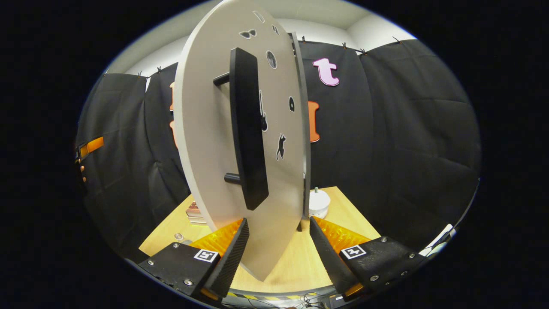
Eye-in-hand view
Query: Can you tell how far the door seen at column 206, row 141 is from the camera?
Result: around 11cm
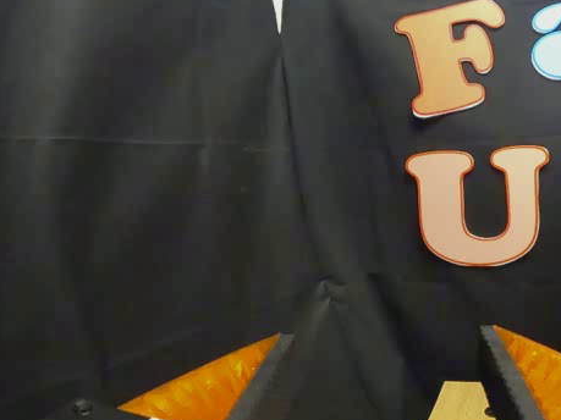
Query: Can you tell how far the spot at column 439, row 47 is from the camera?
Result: around 81cm
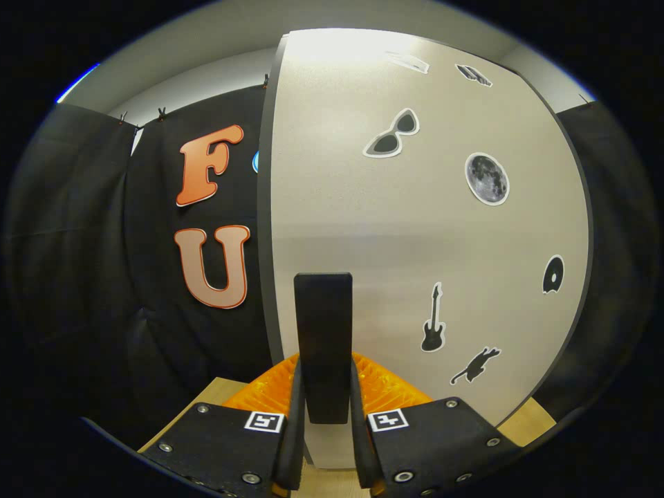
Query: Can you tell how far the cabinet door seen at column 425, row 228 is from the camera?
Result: around 15cm
